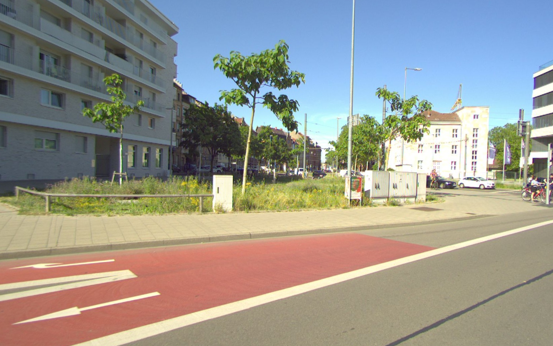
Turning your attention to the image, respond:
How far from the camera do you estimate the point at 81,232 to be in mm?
7520

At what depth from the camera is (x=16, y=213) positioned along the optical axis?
30.3 ft

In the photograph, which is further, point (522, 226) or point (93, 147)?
point (93, 147)

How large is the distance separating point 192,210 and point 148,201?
9.31ft

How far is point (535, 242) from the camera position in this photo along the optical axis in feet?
26.4

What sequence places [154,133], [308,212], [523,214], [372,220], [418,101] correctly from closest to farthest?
[372,220] < [308,212] < [523,214] < [418,101] < [154,133]

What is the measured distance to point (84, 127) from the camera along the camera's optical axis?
29.3 meters

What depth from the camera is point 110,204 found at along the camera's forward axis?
1170 centimetres

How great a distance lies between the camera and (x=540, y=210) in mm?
15266

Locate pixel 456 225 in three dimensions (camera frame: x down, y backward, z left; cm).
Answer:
(149, -1033, -528)

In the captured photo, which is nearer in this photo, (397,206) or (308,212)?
(308,212)

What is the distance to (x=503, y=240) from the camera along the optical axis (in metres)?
8.05

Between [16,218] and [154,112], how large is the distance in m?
32.4

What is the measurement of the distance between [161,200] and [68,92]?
69.9 ft

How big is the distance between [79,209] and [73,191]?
1858 mm

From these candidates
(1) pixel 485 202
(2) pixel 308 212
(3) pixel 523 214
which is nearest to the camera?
(2) pixel 308 212

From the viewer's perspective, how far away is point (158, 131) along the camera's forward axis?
135 feet

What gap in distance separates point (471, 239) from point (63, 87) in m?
29.2

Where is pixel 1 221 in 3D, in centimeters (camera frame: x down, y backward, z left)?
(110, -823, 642)

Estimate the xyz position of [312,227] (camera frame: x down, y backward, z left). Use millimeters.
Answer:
(1360, -9138, -942)

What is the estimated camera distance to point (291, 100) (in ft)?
46.7

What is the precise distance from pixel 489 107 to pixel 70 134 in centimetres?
7917

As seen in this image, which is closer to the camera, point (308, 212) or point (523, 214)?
point (308, 212)
